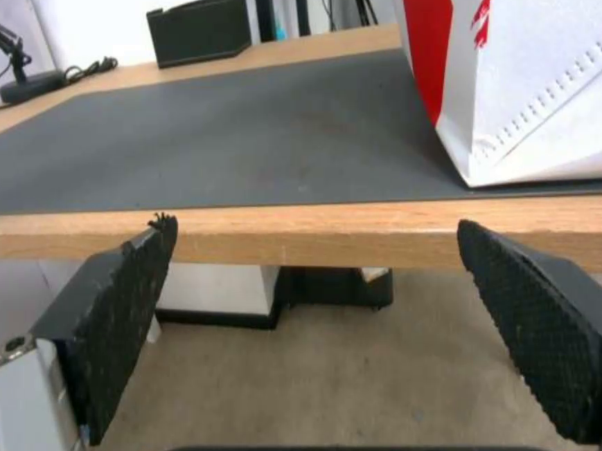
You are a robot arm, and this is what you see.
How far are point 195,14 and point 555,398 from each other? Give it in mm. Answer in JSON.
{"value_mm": 792}
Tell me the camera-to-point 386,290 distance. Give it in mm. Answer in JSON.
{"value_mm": 1282}
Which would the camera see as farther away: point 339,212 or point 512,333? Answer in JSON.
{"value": "point 339,212"}
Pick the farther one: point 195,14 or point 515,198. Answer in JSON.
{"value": "point 195,14"}
